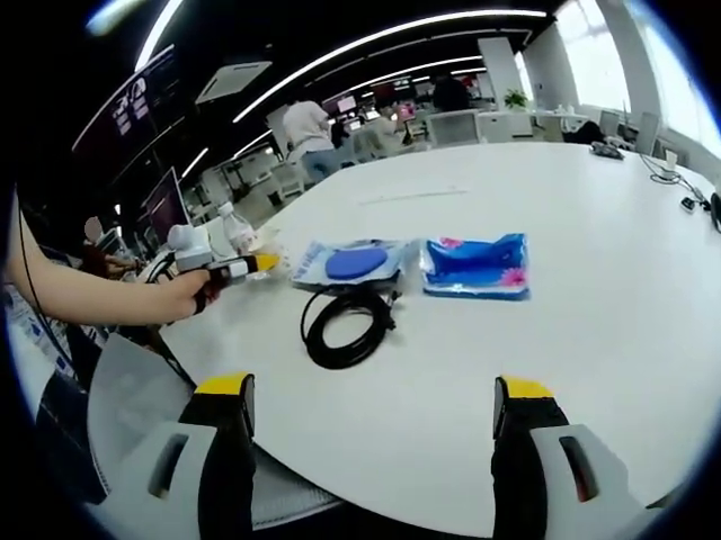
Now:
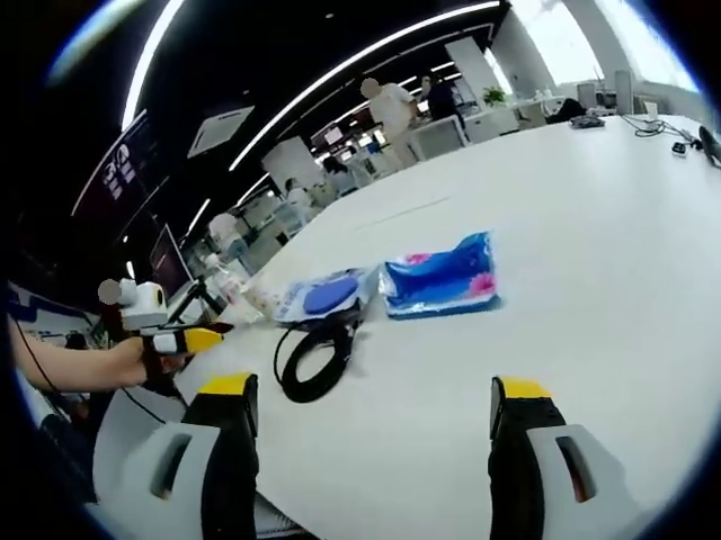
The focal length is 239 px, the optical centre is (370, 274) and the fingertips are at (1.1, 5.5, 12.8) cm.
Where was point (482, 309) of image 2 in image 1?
[514, 299]
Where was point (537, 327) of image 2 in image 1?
[559, 324]
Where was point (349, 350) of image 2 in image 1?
[388, 320]
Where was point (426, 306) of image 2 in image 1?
[464, 288]
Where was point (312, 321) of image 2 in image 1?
[339, 286]
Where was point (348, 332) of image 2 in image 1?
[386, 302]
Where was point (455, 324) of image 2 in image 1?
[489, 309]
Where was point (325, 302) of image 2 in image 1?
[352, 268]
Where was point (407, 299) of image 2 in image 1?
[443, 278]
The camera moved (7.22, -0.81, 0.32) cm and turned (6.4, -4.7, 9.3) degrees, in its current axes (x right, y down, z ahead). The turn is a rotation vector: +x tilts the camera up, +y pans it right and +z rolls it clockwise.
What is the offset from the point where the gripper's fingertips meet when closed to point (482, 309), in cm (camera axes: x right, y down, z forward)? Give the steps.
Same point in image 1: (514, 299)
Lens distortion: too large to triangulate
Depth ≈ 20.8 cm
Right of the camera ≈ 10.7 cm
Down from the camera ≈ 3.4 cm
Offset = (right, down, depth) - fingertips = (10.7, 3.4, 20.8) - (1.1, 5.5, 12.8) = (9.6, -2.1, 8.0) cm
Between the fingers? no
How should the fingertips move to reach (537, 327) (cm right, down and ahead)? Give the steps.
Same point in image 1: (559, 324)
Lens distortion: too large to triangulate
Depth ≈ 15.7 cm
Right of the camera ≈ 13.7 cm
Down from the camera ≈ 4.4 cm
Offset = (right, down, depth) - fingertips = (13.7, 4.4, 15.7) - (1.1, 5.5, 12.8) = (12.6, -1.1, 2.9) cm
Between the fingers? no
